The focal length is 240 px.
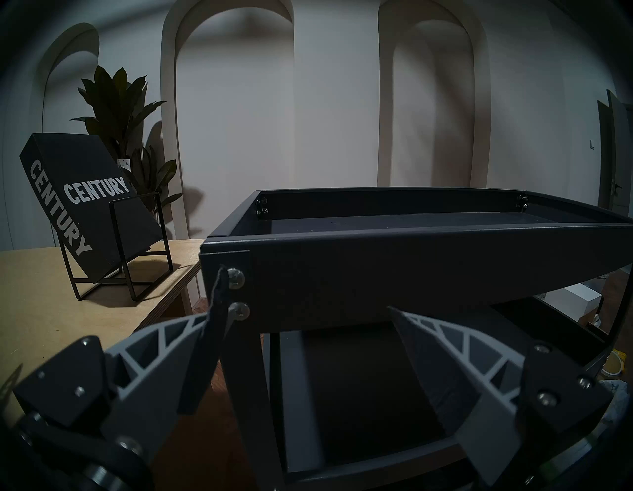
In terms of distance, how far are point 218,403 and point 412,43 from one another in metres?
2.354

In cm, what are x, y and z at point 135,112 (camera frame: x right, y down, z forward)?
(-105.7, -78.5, 123.7)

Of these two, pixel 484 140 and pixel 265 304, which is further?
pixel 484 140

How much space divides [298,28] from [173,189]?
1.246 meters

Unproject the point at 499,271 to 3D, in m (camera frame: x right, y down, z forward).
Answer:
(0.125, 0.018, 0.148)

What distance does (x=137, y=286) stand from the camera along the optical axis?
1.160 ft

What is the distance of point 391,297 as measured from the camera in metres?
0.141

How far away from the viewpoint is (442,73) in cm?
147.2

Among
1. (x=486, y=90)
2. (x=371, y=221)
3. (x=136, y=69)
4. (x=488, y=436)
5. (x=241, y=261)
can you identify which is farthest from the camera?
(x=486, y=90)

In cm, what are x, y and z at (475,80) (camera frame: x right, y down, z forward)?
(116.6, -117.4, 146.4)

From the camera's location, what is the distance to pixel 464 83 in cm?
149.3

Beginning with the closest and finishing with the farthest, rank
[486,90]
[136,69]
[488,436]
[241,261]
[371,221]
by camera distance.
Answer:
[488,436]
[241,261]
[371,221]
[136,69]
[486,90]

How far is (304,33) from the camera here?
47.75 inches

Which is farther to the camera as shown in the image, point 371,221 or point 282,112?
point 282,112

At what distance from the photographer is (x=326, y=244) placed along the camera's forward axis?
0.416 ft

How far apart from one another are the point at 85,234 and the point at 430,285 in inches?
14.61

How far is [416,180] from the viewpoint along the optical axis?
167.3cm

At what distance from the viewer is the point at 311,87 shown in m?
1.305

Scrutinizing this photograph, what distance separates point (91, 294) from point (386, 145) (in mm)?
1708

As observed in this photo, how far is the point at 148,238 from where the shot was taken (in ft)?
1.183

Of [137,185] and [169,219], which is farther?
[169,219]

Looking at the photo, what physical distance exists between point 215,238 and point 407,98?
1.836 metres

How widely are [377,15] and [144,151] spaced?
157.2 centimetres
